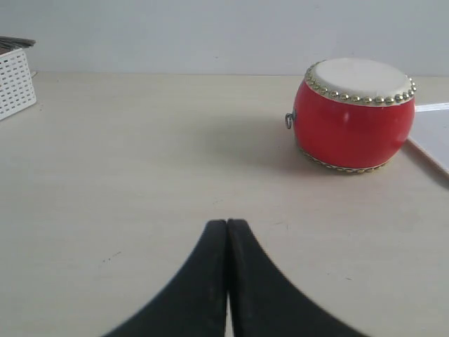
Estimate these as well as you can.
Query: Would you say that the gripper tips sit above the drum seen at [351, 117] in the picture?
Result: No.
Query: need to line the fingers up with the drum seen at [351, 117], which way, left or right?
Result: Relative to my fingers, the drum seen at [351, 117] is on my right.
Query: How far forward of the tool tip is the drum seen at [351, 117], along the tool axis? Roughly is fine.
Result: The remaining forward travel before the fingers are even with the drum seen at [351, 117] is 26 centimeters.
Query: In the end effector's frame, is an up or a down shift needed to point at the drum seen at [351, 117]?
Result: For pointing at the drum seen at [351, 117], the required vertical shift in the tool frame is down.
